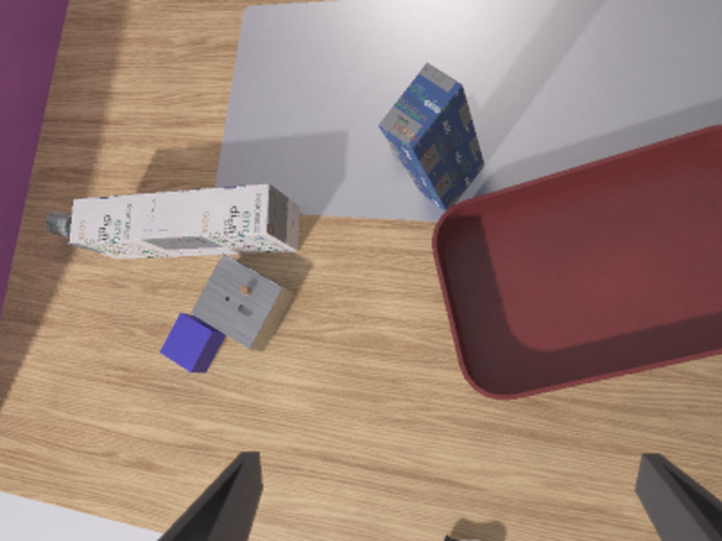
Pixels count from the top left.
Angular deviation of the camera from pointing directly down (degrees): 22
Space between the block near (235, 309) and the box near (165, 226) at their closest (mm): 6
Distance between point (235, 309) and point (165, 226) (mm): 100
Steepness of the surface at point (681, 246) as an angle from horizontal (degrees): 0
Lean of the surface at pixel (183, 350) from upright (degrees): 90
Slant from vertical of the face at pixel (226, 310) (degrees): 89
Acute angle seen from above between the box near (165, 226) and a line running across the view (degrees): 2
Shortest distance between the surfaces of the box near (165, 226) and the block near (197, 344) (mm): 64
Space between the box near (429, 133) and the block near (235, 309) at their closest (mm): 158
